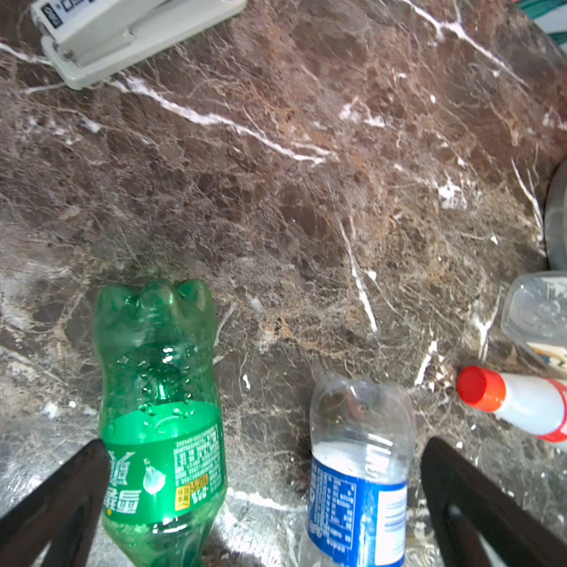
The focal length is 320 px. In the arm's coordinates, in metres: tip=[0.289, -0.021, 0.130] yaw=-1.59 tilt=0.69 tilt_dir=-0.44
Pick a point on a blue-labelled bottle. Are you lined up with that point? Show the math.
Blue-labelled bottle: at (357, 480)
Where the gripper would land, going straight down: (214, 403)
Error right in the picture ~ 0.078 m
Error up in the picture ~ -0.043 m
Picture right, in the arm's axes = (cos(yaw), sin(yaw)) = (cos(-1.59), sin(-1.59)) = (-0.019, -1.000)
Picture up, in the arm's axes = (-sin(yaw), cos(yaw)) = (1.000, -0.019)
Move = error right * picture right + error up * picture up = 0.078 * (-0.019, -1.000) + (-0.043) * (1.000, -0.019) = (-0.044, -0.077) m
Target = tip + move = (0.289, -0.021) + (-0.044, -0.077) = (0.245, -0.098) m
Distance to move = sqrt((-0.044)**2 + (-0.077)**2) = 0.089 m
Lined up (within 0.02 m)? 0.089 >= 0.02, so no
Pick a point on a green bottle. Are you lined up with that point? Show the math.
Green bottle: at (161, 416)
Where the gripper would land, going straight down: (214, 403)
Error right in the picture ~ -0.025 m
Error up in the picture ~ -0.001 m
Picture right, in the arm's axes = (cos(yaw), sin(yaw)) = (cos(-1.59), sin(-1.59)) = (-0.019, -1.000)
Picture up, in the arm's axes = (-sin(yaw), cos(yaw)) = (1.000, -0.019)
Move = error right * picture right + error up * picture up = -0.025 * (-0.019, -1.000) + (-0.001) * (1.000, -0.019) = (-0.001, 0.025) m
Target = tip + move = (0.289, -0.021) + (-0.001, 0.025) = (0.288, 0.004) m
Distance to move = sqrt((-0.001)**2 + 0.025**2) = 0.025 m
Lined up (within 0.02 m)? 0.025 >= 0.02, so no
